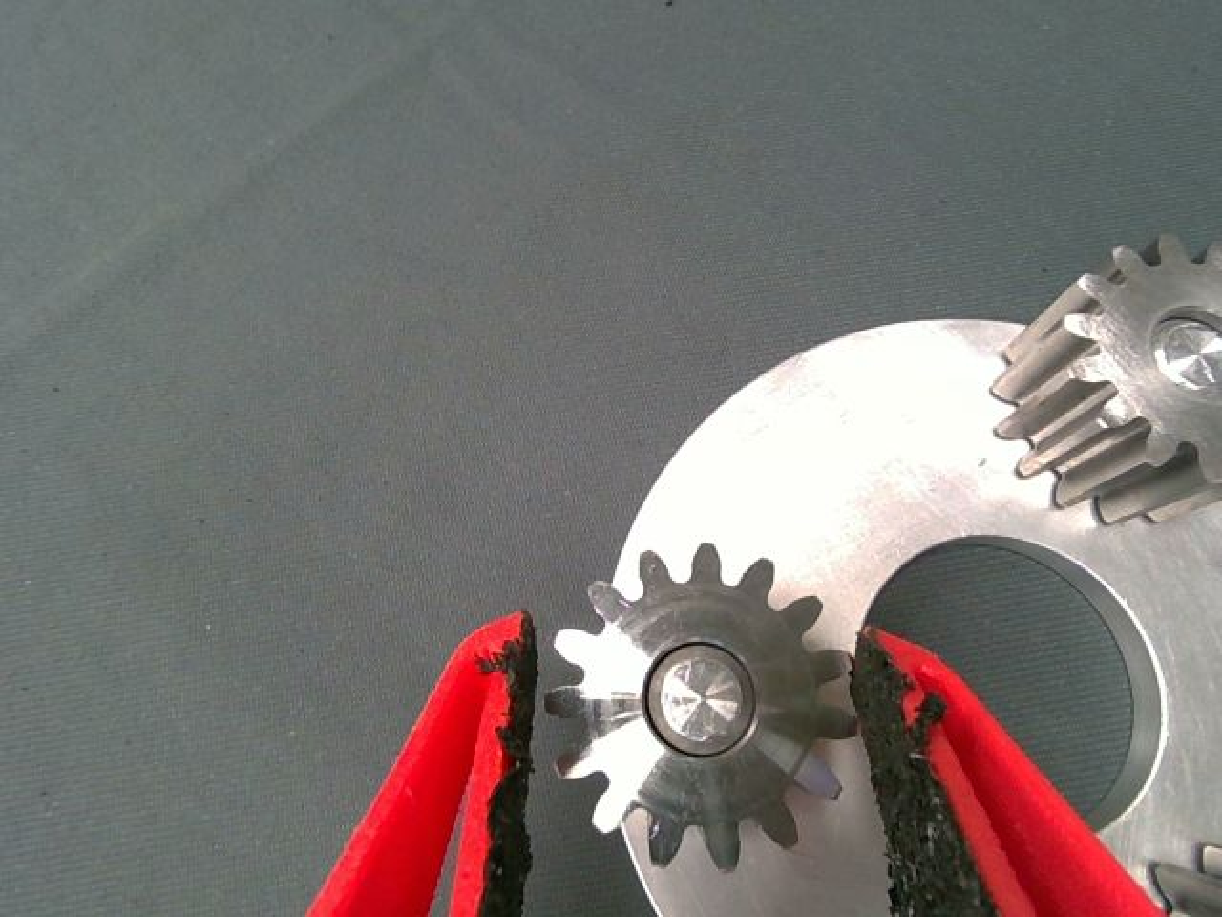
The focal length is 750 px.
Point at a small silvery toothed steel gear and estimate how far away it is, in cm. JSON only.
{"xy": [701, 711], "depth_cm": 9.1}
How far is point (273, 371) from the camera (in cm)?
14.8
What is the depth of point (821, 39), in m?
0.170
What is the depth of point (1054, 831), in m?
0.065
